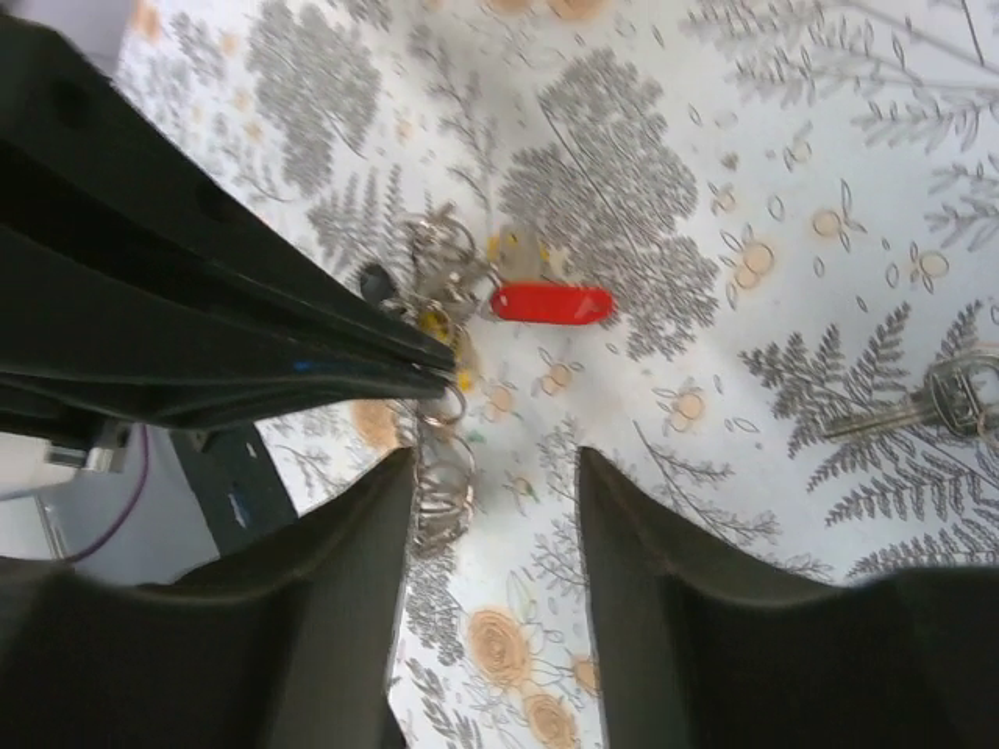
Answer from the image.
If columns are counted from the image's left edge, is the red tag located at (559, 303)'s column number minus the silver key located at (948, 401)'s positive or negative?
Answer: negative
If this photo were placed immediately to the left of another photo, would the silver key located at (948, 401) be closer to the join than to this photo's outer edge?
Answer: yes
